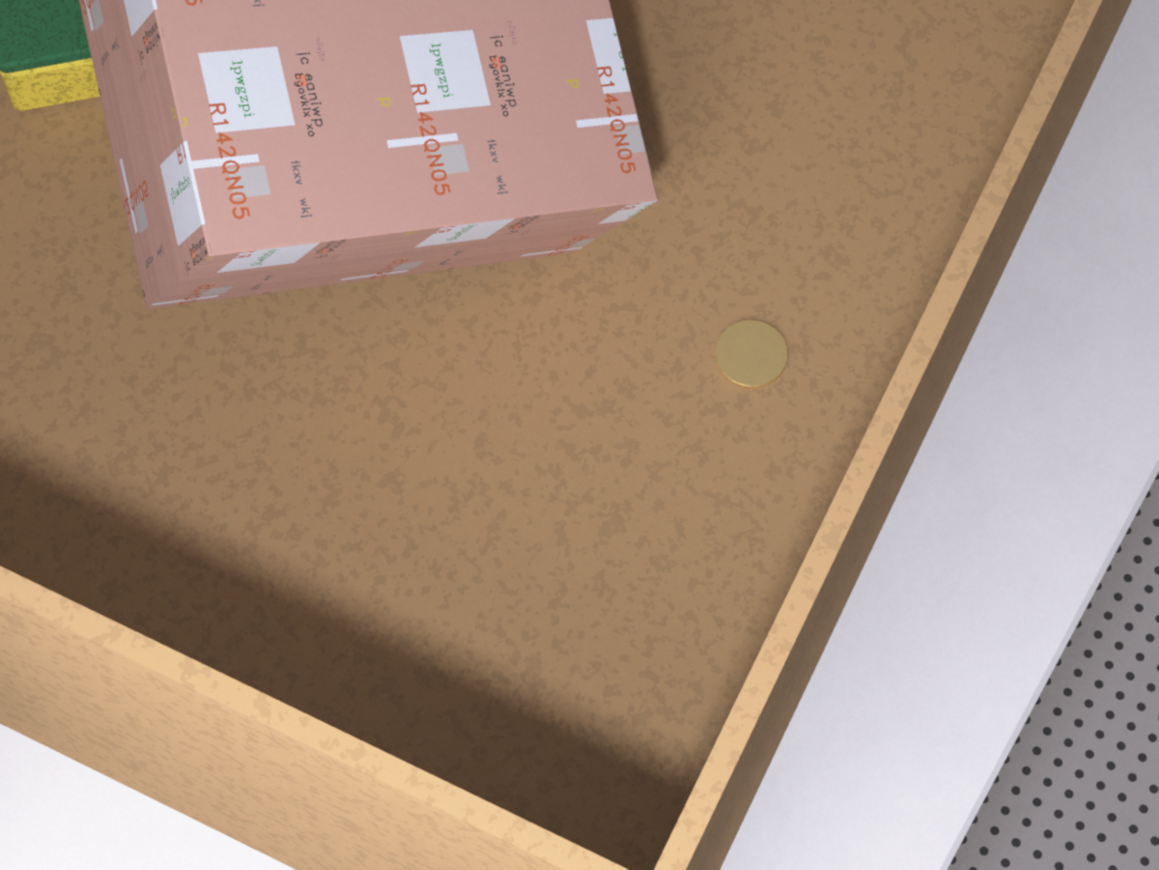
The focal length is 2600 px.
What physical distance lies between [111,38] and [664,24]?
21.4 centimetres

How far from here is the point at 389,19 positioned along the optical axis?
80.6 centimetres

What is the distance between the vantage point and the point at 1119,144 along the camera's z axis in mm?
914

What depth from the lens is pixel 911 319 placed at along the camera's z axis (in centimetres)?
88.3

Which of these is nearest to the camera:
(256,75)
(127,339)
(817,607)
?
(817,607)

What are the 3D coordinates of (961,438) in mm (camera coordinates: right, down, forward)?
(128, 1, 869)

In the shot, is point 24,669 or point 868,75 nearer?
point 24,669

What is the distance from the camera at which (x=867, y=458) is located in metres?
0.682

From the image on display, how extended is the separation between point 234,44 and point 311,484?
0.154m

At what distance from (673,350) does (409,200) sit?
0.125 m

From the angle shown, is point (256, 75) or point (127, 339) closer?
point (256, 75)

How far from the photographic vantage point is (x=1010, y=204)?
0.744m

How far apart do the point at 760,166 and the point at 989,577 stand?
16.6 cm

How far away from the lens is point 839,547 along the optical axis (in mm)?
672

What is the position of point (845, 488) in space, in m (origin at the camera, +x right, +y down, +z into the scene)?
(0.069, 0.014, 0.678)

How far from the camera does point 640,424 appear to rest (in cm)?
86.6

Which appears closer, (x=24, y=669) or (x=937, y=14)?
(x=24, y=669)

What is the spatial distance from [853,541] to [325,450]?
214mm

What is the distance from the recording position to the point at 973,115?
914 millimetres

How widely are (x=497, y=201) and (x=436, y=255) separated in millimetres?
40

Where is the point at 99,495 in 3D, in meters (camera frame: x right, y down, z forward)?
(-0.158, 0.020, 0.854)

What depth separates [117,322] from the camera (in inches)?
34.59

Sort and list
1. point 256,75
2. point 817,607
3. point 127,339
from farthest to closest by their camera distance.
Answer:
point 127,339
point 256,75
point 817,607
